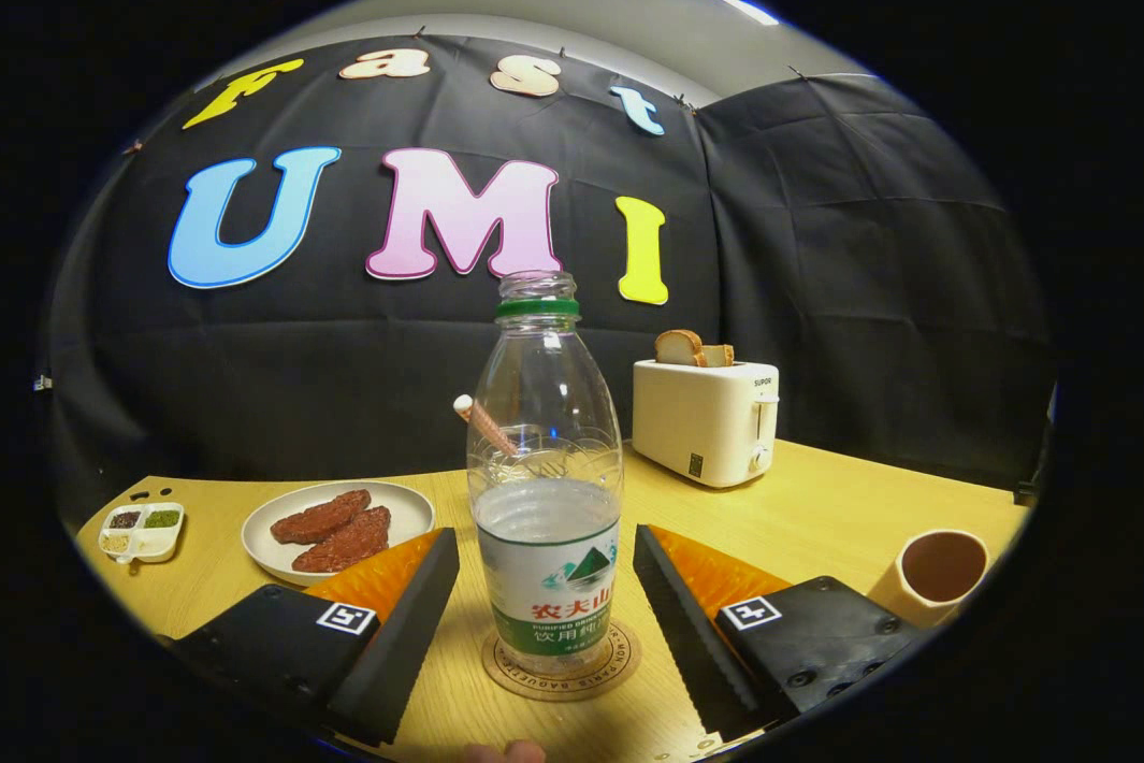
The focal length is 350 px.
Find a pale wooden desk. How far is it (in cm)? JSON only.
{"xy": [799, 516], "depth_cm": 29.2}
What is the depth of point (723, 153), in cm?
84.7
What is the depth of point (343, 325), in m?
0.438
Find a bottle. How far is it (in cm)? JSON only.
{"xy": [545, 473], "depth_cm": 11.7}
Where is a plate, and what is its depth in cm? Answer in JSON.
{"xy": [408, 507], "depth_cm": 32.9}
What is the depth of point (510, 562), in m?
0.117
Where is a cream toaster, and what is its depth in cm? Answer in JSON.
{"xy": [708, 419], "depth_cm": 37.8}
